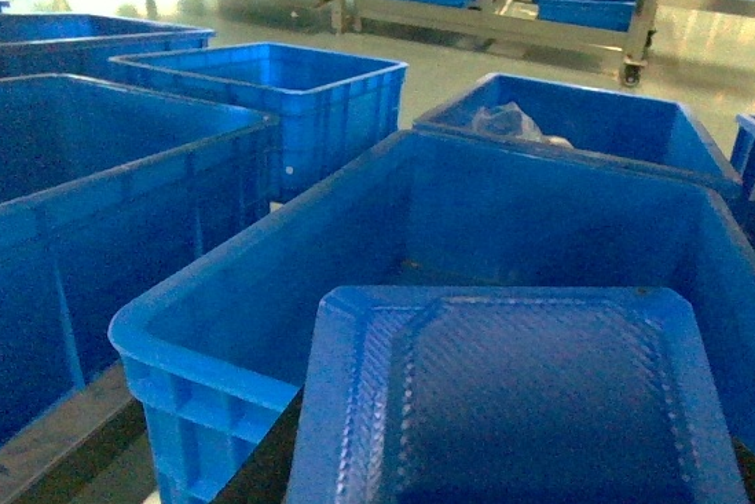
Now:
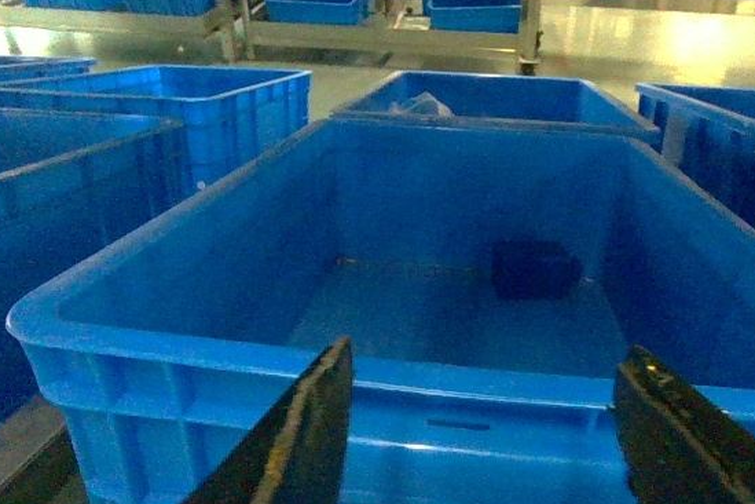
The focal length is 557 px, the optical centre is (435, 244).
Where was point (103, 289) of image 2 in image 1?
[186, 302]
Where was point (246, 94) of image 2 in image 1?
[341, 87]
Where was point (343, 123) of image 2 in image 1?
[423, 136]
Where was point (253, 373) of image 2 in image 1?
hidden
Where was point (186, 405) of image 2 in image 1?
[234, 421]
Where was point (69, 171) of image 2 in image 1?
[176, 163]
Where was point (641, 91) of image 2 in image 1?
[741, 123]
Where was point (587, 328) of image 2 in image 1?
hidden
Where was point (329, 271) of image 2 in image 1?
[392, 273]
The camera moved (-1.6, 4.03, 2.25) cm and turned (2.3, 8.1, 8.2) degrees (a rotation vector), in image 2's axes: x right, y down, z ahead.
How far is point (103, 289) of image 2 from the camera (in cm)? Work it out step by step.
Match in image 1: (186, 302)
Lens distortion: small
Corrected for the turn = (186, 302) rotated by (-2.3, -8.1, -8.2) degrees = (96, 374)
Disparity in y = 374 − 289 = 85 px
Pixels from centre = 374 − 244 = 130 px
Depth = (focal length × move down − pixels from centre × move ahead) / disparity = (557 × 4.03 − 130 × 2.25) / 85 = (2244.71 − 292.5) / 85 = 1952.21 / 85 = 23.0 cm
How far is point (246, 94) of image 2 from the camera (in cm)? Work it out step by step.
Match in image 1: (341, 87)
Lens distortion: small
Corrected for the turn = (341, 87) rotated by (-2.3, -8.1, -8.2) degrees = (238, 127)
Disparity in y = 127 − 94 = 33 px
Pixels from centre = 127 − 244 = -117 px
Depth = (focal length × move down − pixels from centre × move ahead) / disparity = (557 × 4.03 − (-117) × 2.25) / 33 = (2244.71 − (-263.25)) / 33 = 2507.96 / 33 = 76.0 cm
